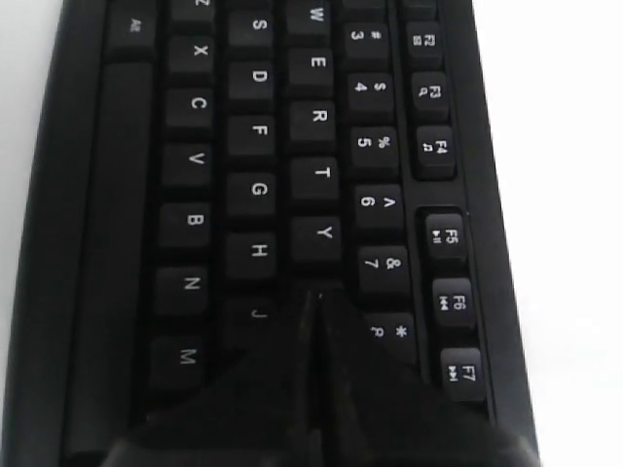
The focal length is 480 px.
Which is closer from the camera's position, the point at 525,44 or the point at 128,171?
the point at 128,171

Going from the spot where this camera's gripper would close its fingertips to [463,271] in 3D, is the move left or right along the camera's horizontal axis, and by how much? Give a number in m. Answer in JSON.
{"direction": "right", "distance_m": 0.042}

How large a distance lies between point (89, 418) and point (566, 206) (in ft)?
0.526

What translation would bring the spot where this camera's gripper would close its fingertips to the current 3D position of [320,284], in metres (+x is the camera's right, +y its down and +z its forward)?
(0.001, -0.014, 0.014)

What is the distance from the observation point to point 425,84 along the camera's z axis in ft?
0.498

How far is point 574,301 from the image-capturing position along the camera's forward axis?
16.0cm

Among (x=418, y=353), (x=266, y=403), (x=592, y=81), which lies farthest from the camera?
(x=592, y=81)

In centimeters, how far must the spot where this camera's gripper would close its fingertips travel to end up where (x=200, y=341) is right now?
3.2

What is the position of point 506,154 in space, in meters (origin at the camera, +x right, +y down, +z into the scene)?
(0.069, -0.021, 0.170)

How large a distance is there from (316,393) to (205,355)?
3.6 cm

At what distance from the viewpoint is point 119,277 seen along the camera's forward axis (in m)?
0.134

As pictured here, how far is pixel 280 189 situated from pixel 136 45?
0.218 feet

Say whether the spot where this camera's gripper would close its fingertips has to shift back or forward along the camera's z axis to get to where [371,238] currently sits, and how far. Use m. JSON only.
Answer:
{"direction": "forward", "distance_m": 0.019}

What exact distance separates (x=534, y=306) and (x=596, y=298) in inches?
0.96

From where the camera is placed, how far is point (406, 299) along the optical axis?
0.134 metres

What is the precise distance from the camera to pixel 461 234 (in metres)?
0.139

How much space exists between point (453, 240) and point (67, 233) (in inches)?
4.37

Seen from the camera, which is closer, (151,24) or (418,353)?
(418,353)

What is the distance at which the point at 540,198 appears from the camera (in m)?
0.166

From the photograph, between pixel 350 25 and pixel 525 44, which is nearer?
pixel 350 25

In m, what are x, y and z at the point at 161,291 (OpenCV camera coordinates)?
(-0.041, 0.021, 0.132)

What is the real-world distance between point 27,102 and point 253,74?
80 mm

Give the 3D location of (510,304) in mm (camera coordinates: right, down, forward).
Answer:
(57, 26, 137)

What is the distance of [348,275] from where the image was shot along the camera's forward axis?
0.447 ft

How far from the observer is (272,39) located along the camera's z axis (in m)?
0.156

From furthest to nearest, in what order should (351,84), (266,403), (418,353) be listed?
(351,84) → (418,353) → (266,403)

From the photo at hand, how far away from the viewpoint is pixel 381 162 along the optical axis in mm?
144
